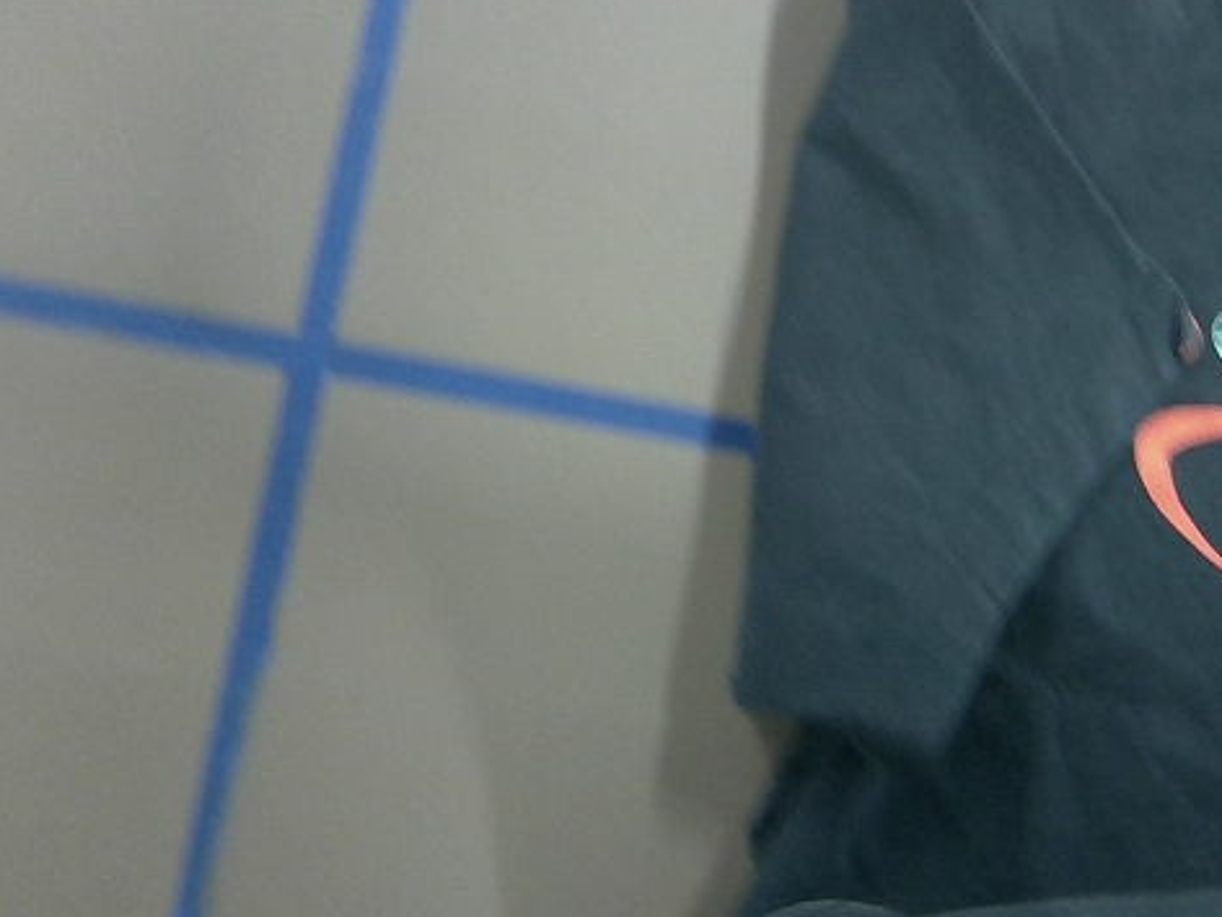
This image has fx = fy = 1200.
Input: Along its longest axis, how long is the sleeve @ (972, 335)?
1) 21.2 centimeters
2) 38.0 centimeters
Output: 1
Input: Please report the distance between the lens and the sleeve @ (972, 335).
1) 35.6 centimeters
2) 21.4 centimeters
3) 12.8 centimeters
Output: 1
